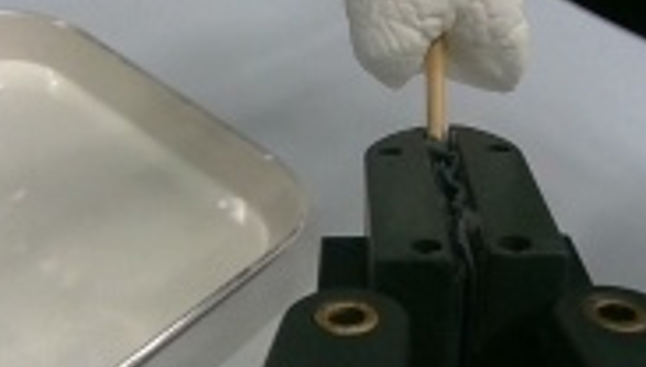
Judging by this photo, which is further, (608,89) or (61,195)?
(608,89)

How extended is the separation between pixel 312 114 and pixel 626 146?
16.7 cm

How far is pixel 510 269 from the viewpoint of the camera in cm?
7.5

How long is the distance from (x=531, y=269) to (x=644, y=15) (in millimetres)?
667

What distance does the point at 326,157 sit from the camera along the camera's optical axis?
307 mm

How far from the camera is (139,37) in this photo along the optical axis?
0.338 meters

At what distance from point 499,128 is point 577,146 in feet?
0.133

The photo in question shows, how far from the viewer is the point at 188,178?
273 millimetres

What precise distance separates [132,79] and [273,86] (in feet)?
0.235

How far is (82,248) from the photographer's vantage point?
236 mm

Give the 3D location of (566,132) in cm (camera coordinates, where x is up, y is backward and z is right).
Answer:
(2.6, -37.7, 12.2)

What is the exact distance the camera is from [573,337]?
6.8 cm

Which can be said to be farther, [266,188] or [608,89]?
[608,89]

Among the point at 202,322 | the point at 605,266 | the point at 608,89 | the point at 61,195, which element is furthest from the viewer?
the point at 608,89

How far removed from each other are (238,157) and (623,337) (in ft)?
0.686

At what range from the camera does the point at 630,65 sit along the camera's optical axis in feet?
1.522

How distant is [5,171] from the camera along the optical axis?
0.253m

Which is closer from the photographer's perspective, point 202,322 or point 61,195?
point 202,322

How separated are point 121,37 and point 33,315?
15.6 cm

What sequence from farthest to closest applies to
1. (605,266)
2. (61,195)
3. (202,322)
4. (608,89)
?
(608,89) > (605,266) > (61,195) > (202,322)

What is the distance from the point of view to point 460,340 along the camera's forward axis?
0.256ft

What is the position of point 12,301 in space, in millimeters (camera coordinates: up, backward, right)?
(-32, -215, -85)

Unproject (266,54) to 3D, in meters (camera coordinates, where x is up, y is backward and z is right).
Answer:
(0.060, -0.356, -0.026)
